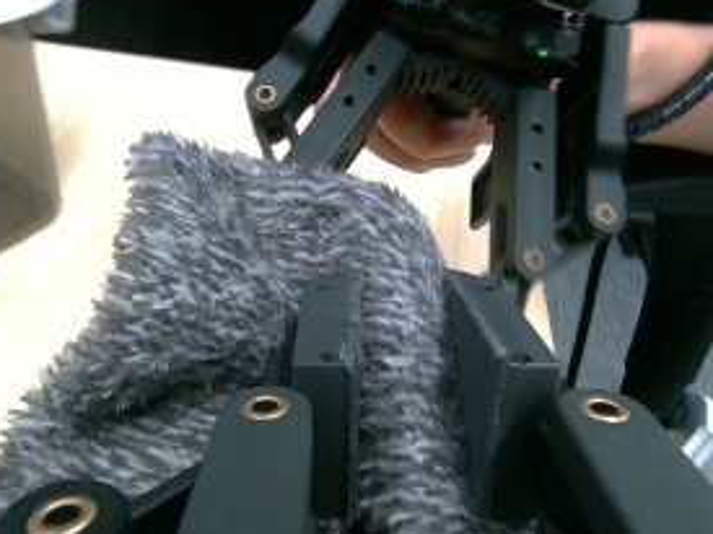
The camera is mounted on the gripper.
Of the point at x=193, y=180 and the point at x=620, y=79, the lower depth value goes to the point at x=193, y=180.
distance from the point at x=268, y=338 to the point at x=387, y=198 is roughly 32 mm
The distance between the lens and the point at x=19, y=107 is 275 mm.
The range from the camera to the point at x=268, y=338 is 92 mm.
The point at x=19, y=107 lies at a distance from the point at x=120, y=81 of about 197 mm.
Of the point at x=120, y=81 and the point at x=387, y=198, the more distant from the viewpoint is the point at x=120, y=81.
From the viewpoint of this photo, the point at x=289, y=294 is 96 mm away.
